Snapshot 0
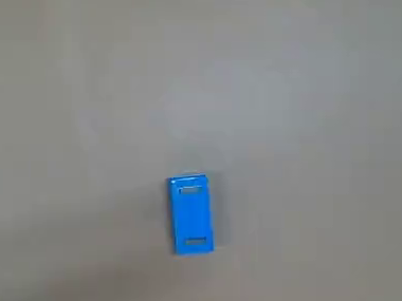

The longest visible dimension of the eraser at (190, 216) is 10.9 cm.
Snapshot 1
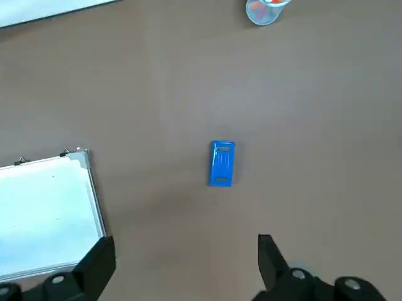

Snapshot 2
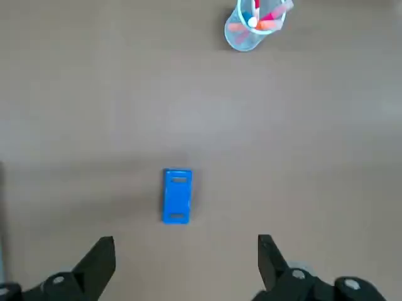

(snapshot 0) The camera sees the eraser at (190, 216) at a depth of 55.5 cm.
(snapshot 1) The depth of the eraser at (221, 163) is 56.8 cm.
